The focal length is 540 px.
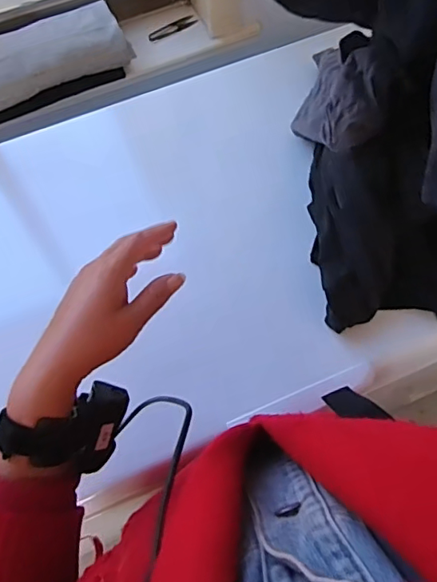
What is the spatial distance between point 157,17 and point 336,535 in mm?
964

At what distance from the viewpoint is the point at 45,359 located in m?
0.41

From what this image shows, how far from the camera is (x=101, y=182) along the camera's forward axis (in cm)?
144.7

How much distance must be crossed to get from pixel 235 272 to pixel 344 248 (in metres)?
1.03

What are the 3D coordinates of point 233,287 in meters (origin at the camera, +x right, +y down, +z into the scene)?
(0.048, -0.014, 1.747)

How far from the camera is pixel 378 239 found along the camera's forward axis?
2.243 feet

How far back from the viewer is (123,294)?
0.43 metres

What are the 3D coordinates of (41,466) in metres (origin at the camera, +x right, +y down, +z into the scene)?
(-0.131, 0.129, 0.403)

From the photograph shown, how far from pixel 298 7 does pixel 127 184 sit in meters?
0.97

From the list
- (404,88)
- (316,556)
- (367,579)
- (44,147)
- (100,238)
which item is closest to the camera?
(367,579)

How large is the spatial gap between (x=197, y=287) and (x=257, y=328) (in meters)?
0.23

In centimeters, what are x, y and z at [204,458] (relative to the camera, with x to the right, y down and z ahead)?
(-0.9, 10.2, 33.8)

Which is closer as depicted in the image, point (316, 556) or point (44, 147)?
point (316, 556)

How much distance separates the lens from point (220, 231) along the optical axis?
168.3cm

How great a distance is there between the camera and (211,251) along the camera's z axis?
1.70 metres

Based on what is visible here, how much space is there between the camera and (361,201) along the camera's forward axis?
668mm

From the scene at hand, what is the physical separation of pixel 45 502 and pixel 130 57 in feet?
2.48

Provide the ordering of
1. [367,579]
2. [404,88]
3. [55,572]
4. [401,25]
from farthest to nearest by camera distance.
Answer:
1. [404,88]
2. [401,25]
3. [55,572]
4. [367,579]

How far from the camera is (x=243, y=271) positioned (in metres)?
1.73

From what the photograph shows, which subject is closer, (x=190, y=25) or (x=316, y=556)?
(x=316, y=556)

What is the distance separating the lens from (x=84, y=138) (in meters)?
1.38

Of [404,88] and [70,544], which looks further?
[404,88]

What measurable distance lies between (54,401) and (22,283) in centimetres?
100.8
